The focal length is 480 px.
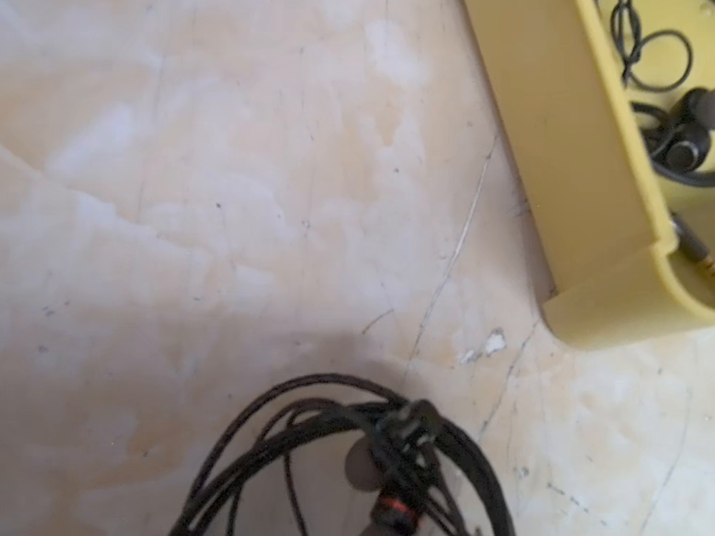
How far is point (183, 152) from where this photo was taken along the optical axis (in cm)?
15.3

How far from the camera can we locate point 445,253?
145mm

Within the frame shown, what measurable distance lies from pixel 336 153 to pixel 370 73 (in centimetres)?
2.9

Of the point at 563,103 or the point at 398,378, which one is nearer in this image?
the point at 563,103

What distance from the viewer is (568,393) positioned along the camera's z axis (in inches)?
5.30

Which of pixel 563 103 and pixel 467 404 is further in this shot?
pixel 467 404

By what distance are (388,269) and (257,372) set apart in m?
0.045

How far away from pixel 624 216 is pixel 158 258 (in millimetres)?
120

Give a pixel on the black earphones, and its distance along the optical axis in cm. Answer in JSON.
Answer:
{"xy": [392, 513], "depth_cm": 11.1}

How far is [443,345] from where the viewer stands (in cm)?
13.8

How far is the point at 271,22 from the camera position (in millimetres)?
164

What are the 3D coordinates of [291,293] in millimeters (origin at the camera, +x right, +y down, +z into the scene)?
(-17, 7, 142)

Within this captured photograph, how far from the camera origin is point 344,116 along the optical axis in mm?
156

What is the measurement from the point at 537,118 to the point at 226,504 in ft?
0.404

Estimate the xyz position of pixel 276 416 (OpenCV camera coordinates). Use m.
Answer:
(-0.020, 0.037, 0.133)

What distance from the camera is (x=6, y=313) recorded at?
0.141m

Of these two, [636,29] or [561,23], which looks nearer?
[561,23]

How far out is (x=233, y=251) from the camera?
14.5 cm
